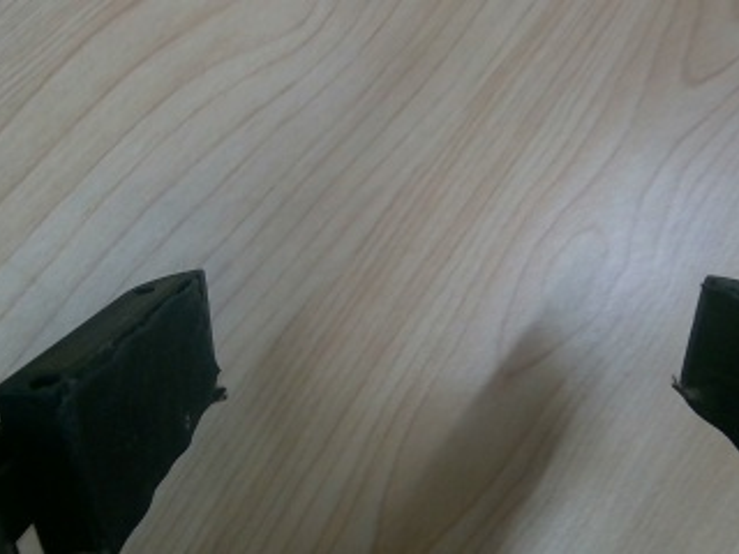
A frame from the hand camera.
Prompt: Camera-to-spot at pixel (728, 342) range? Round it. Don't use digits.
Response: eight centimetres

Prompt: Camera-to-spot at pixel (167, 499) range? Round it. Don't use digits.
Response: eleven centimetres

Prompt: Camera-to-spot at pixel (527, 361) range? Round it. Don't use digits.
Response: twelve centimetres

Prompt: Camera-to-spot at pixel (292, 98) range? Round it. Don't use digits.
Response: thirteen centimetres

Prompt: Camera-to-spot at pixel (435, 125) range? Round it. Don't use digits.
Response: thirteen centimetres

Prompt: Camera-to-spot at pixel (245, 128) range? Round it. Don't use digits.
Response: thirteen centimetres

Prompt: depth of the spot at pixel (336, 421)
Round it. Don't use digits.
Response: eleven centimetres

